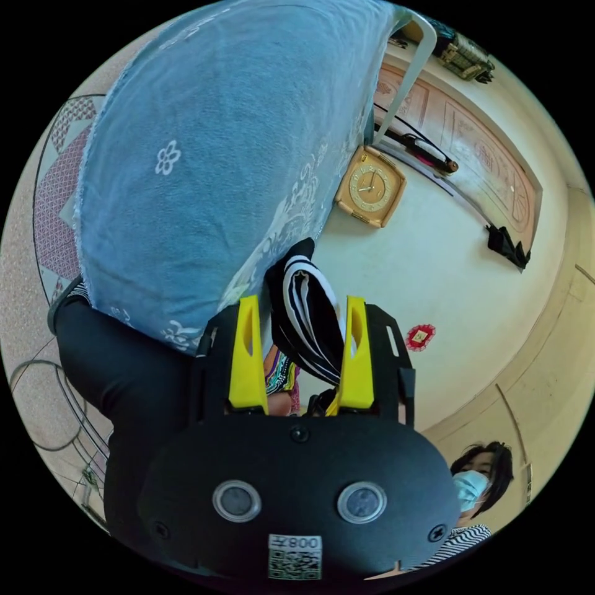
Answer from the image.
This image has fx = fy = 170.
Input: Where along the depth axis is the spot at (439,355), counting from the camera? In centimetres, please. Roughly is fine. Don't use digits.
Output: Two hundred two centimetres
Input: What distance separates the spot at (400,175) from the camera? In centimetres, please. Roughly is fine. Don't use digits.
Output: One hundred eighteen centimetres
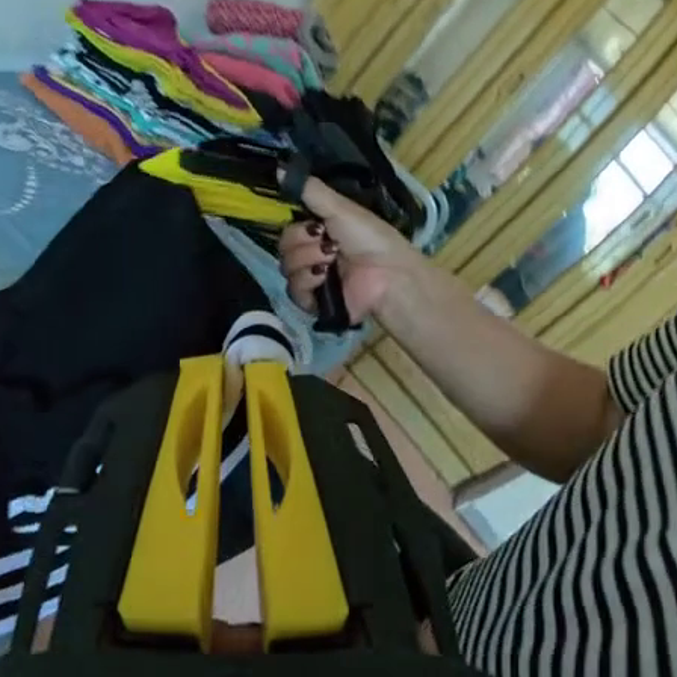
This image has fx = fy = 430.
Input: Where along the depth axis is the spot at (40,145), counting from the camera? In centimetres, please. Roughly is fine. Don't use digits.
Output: Ninety-nine centimetres
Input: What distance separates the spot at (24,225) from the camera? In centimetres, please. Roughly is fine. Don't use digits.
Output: Seventy-seven centimetres
